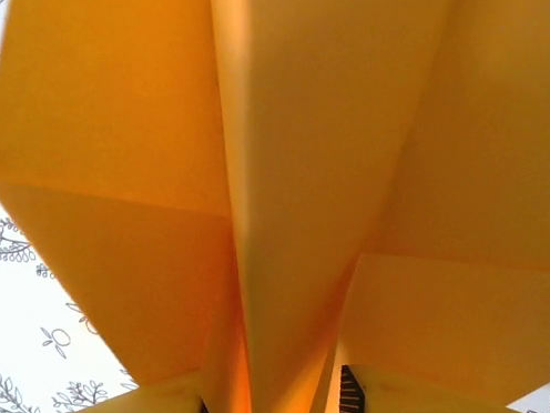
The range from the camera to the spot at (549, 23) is 7.6cm.
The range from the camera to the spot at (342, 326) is 9.0cm.
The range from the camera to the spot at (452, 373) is 8.4cm.
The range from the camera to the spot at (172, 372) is 8.4cm.
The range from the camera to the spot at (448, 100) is 8.2cm.
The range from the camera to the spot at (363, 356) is 8.9cm.
